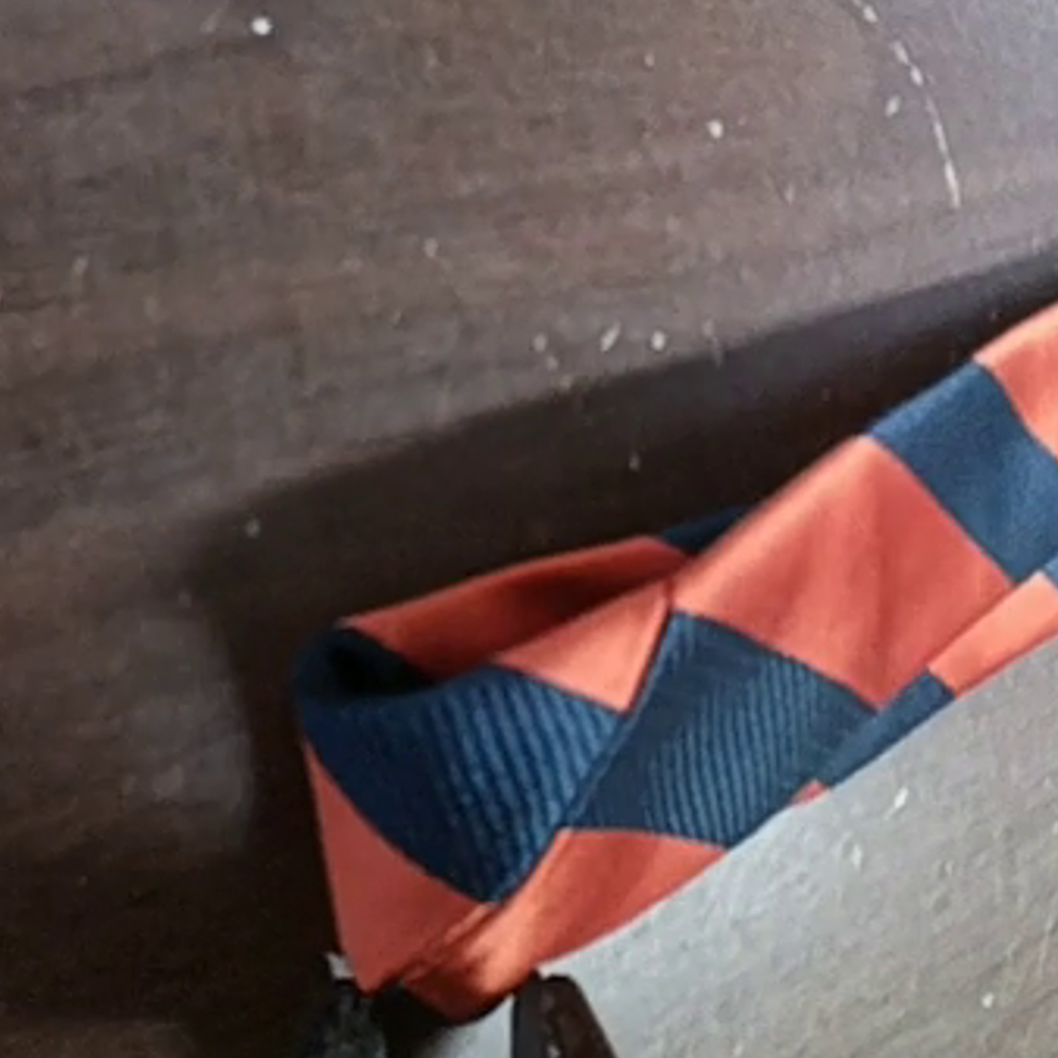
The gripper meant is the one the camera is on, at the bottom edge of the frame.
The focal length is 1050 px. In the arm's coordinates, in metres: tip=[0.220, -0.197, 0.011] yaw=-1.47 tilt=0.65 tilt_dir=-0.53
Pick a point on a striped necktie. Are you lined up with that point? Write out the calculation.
Striped necktie: pixel (546, 740)
Spot straight below the gripper: (443, 1018)
Offset right in the picture ≈ 0.005 m
Offset up in the picture ≈ 0.030 m
Picture right, in the arm's axes = (cos(yaw), sin(yaw)) = (cos(-1.47), sin(-1.47)) = (0.101, -0.995)
Picture up, in the arm's axes = (-sin(yaw), cos(yaw)) = (0.995, 0.101)
Move = offset right × picture right + offset up × picture up = 0.005 × (0.101, -0.995) + 0.030 × (0.995, 0.101) = (0.030, -0.002) m
Goal = tip + move = (0.220, -0.197) + (0.030, -0.002) = (0.250, -0.199) m
Distance to move = √(0.030² + (-0.002)²) = 0.030 m
Lined up (within 0.02 m)? 0.030 ≥ 0.02, so no
